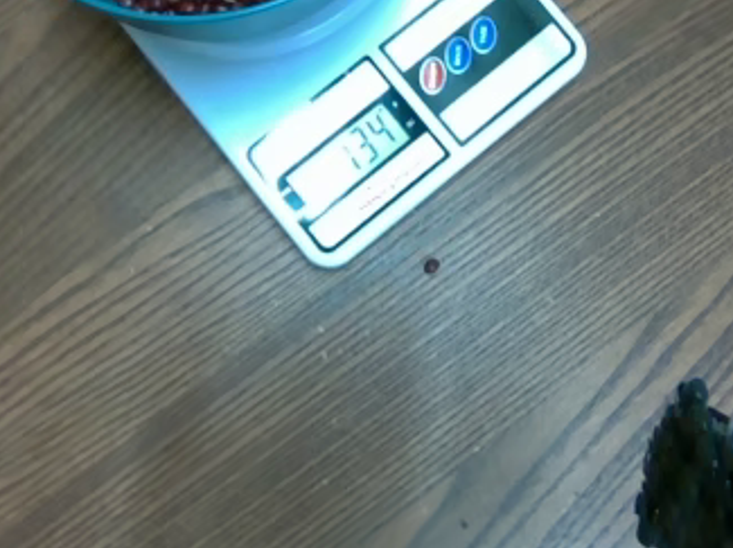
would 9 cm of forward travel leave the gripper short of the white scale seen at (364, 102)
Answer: yes
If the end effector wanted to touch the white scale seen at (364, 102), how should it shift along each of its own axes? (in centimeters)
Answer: 2.1 cm to the right, then 3.6 cm down, then 22.2 cm forward
